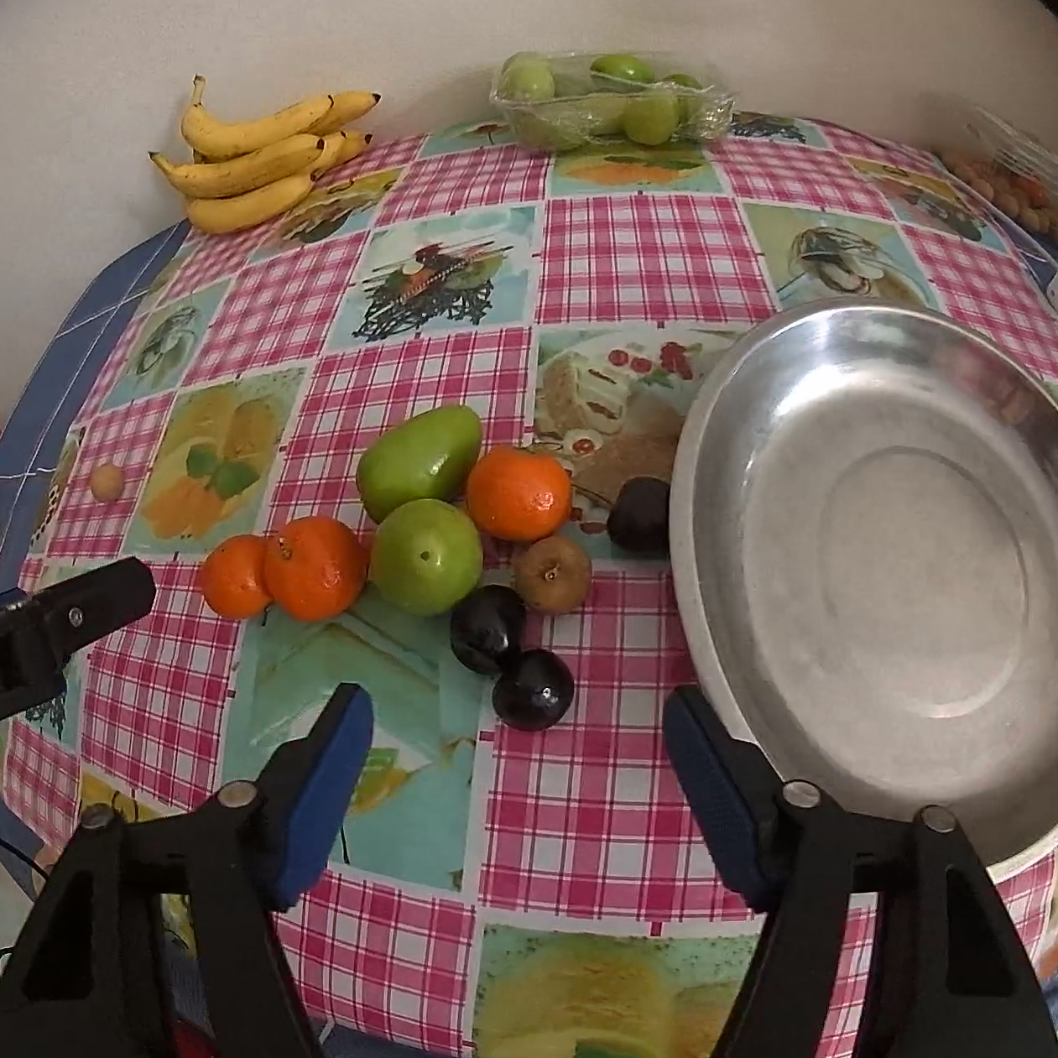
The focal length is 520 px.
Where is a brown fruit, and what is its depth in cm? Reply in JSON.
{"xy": [550, 578], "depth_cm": 16.4}
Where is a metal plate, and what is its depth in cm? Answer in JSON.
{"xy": [904, 590], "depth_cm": 15.7}
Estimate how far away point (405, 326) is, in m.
0.257
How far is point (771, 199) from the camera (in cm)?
24.3
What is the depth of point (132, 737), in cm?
20.2
